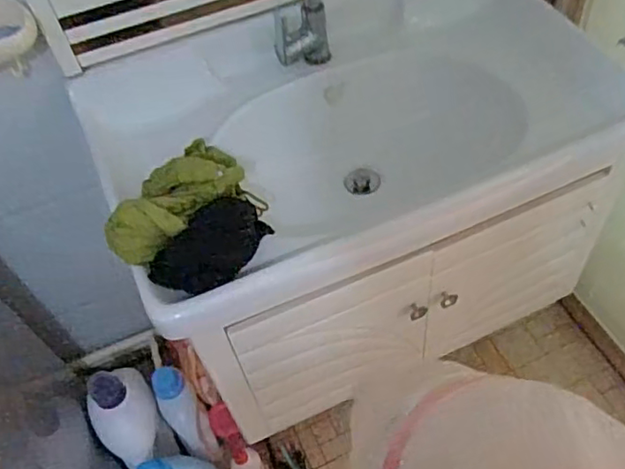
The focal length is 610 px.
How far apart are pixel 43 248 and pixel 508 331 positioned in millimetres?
1068

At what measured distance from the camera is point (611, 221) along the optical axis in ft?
4.017

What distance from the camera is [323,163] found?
42.87 inches

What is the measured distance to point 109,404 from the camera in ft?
3.920

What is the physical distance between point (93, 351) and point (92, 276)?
17.1cm

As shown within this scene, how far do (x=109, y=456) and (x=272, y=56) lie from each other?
32.25 inches

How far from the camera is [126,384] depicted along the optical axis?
3.970 ft

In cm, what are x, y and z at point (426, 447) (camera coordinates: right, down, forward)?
(10.5, 19.7, 54.2)

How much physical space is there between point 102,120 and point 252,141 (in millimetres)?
234

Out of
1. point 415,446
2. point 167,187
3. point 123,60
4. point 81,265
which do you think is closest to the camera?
point 415,446

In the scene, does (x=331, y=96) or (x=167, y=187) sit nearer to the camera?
(x=167, y=187)

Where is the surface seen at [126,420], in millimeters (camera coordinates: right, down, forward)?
(-365, 370, 1203)

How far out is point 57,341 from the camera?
4.262 ft

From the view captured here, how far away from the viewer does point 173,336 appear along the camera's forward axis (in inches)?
32.87

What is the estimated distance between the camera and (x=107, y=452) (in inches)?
47.21

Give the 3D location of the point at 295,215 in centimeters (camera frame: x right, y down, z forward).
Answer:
(-2.9, -3.0, 108.1)

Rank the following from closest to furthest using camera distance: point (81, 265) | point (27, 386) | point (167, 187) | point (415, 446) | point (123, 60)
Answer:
point (415, 446)
point (167, 187)
point (123, 60)
point (27, 386)
point (81, 265)

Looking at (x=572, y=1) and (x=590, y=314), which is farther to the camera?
(x=590, y=314)

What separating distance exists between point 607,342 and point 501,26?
0.781 m

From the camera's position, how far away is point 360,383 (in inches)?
45.10

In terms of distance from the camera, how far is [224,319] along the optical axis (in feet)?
2.878

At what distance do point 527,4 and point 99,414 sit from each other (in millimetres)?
1098
